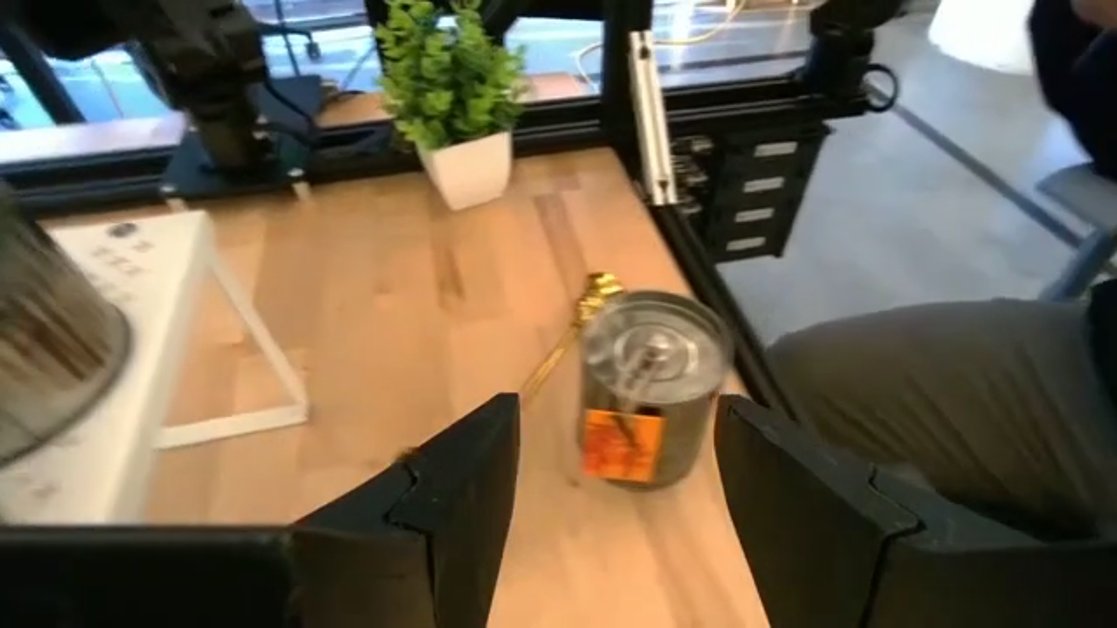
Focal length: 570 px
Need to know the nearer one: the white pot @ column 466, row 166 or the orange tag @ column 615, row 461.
The orange tag.
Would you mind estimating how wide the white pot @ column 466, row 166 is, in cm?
6.8 centimeters.
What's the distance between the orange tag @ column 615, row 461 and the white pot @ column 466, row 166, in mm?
293 millimeters.
